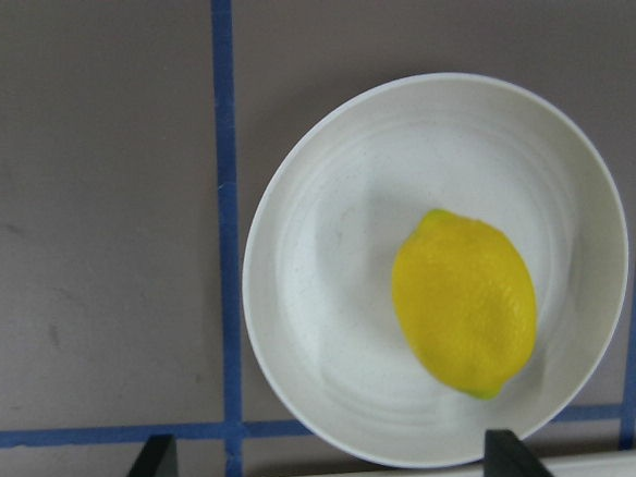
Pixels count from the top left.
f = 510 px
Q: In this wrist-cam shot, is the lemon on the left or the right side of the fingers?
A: Right.
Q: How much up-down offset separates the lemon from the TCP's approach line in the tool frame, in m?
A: Up 0.033 meters.
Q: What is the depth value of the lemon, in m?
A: 0.218 meters.
